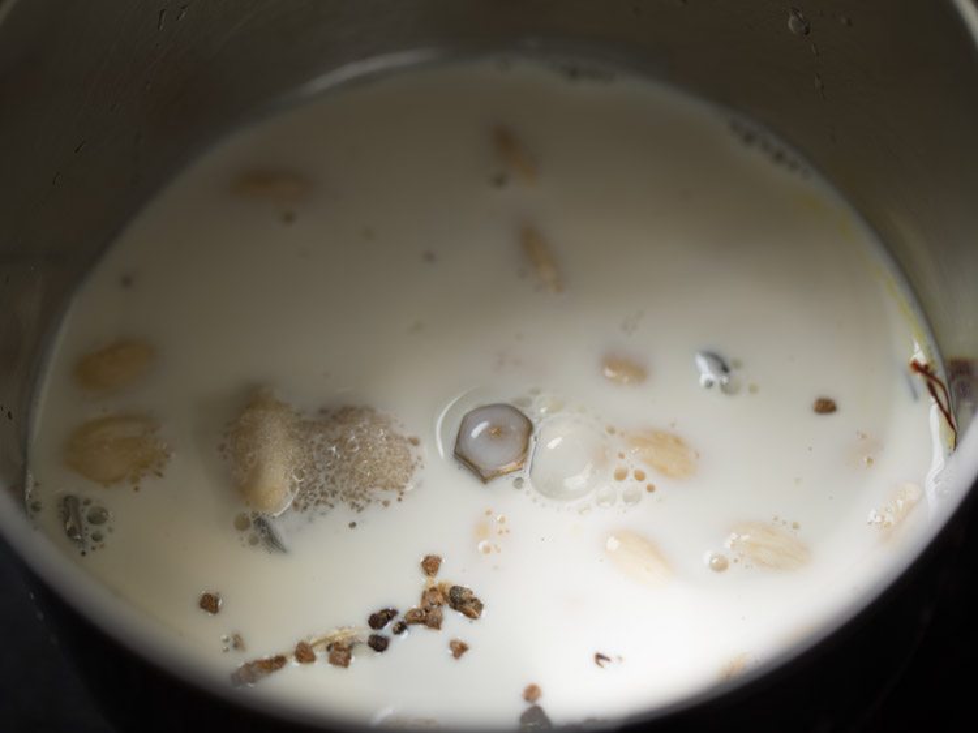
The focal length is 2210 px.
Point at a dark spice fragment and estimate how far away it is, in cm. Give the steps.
Location: (938, 395)
Edges: (916, 359), (956, 446)
Size in pixels = √((956 - 916)² + (446 - 359)²) = 96 px
Real size ≈ 1.5 cm
Depth = focal length · real size / size in pixels = 2210 · 1.5 / 96 = 34.5 cm
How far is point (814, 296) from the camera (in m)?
0.363
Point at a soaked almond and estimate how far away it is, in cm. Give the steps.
Location: (264, 451)
Edges: (264, 511), (265, 390)
Size in pixels = √((265 - 264)² + (511 - 390)²) = 121 px
Real size ≈ 1.9 cm
Depth = focal length · real size / size in pixels = 2210 · 1.9 / 121 = 34.7 cm
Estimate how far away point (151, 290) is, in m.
0.366
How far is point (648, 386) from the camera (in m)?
0.350
